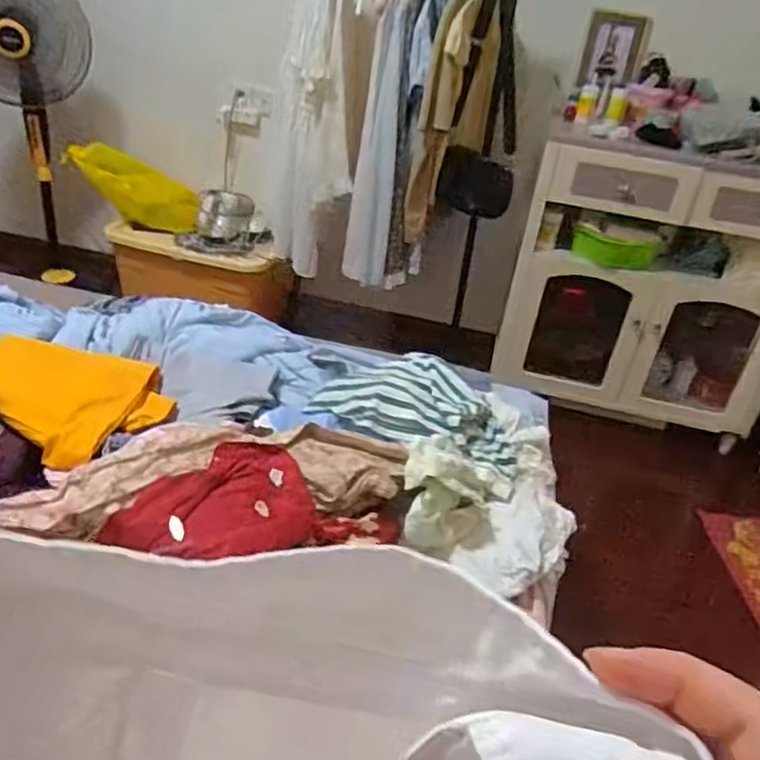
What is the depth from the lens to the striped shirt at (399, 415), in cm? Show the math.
Edge pixels: (308, 402), (516, 459)
Real size across the line of sight ≈ 37.9 cm
Apparent size = √((516 - 308)² + (459 - 402)²) = 216 px
Focal length ≈ 650 px
Distance = focal length · real size / apparent size = 650 · 37.9 / 216 = 114.1 cm
